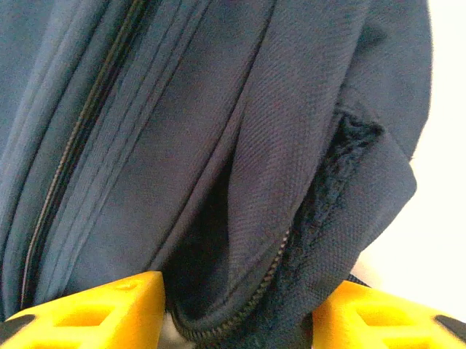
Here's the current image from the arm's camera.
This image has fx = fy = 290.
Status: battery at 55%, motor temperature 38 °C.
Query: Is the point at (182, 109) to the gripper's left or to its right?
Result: left
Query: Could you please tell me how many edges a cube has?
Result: A cube has 12 edges.
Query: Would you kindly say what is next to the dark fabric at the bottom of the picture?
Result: Two yellow gripper fingers are next to the dark fabric.
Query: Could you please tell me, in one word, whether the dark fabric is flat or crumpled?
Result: Crumpled
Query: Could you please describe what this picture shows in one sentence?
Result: It shows a close-up of a dark navy fabric item with a zip and folds, with yellow gripper fingers at the bottom edge and a pale surface to the right.
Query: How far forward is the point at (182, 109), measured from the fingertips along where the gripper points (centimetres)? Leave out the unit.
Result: 0.9
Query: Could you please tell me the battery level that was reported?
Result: The reported battery level is 55%.
